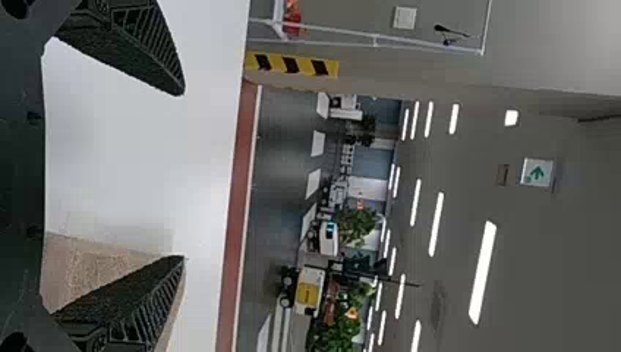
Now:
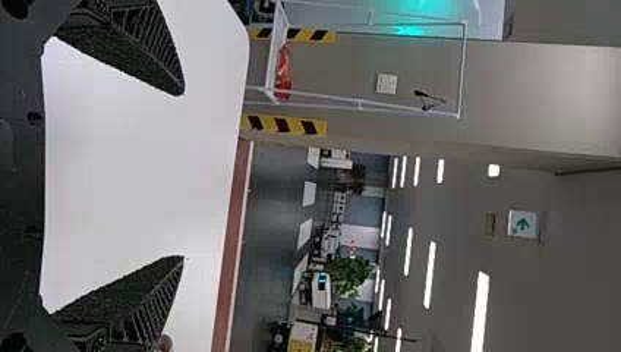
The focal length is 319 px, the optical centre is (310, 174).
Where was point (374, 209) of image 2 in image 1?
[382, 161]
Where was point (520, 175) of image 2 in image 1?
[540, 122]
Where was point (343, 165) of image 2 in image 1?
[353, 115]
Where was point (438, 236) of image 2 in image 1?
[447, 187]
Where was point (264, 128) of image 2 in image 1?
[272, 68]
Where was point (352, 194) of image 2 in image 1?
[360, 146]
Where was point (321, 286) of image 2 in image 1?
[329, 235]
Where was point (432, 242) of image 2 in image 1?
[440, 193]
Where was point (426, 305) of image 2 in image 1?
[431, 254]
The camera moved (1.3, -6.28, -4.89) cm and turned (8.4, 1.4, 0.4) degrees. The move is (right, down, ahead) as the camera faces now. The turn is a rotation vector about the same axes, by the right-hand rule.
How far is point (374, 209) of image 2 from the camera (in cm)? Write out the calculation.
Same point in image 1: (382, 161)
Lens distortion: small
Without the rotation = (382, 161) rotated by (-8.4, -1.4, -0.4) degrees = (374, 207)
Disparity in y = 207 - 209 = -2 px, too small to triangulate
Estimated depth: about 1367.3 cm
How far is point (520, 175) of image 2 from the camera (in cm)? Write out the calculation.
Same point in image 1: (540, 122)
Lens distortion: small
Without the rotation = (540, 122) rotated by (-8.4, -1.4, -0.4) degrees = (525, 168)
Disparity in y = 168 - 175 = -7 px, too small to triangulate
Estimated depth: about 320.6 cm
